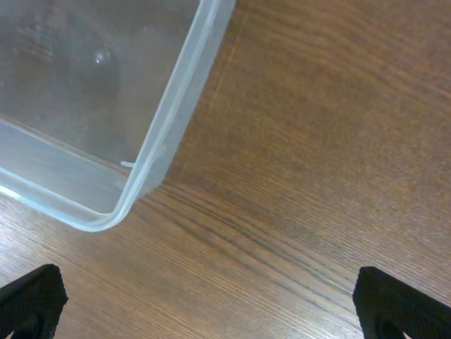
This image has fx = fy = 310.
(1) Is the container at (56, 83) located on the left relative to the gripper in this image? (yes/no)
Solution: yes
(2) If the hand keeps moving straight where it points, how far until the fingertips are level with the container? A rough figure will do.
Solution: 19 centimetres
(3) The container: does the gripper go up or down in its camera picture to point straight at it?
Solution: up
